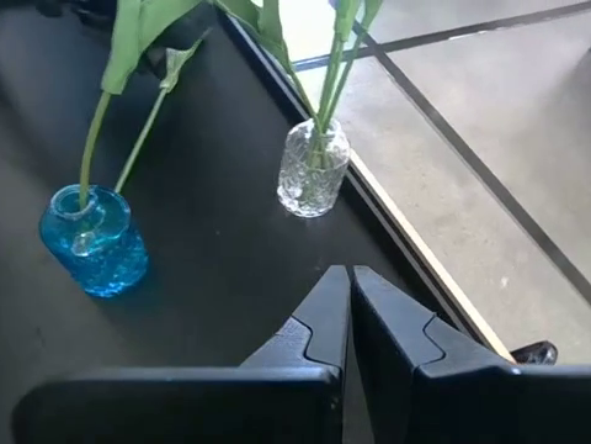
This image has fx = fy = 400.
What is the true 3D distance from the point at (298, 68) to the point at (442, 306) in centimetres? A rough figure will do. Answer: 165 cm
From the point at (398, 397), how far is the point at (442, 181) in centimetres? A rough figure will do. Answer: 165 cm
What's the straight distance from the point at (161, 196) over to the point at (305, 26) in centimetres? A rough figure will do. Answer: 186 cm
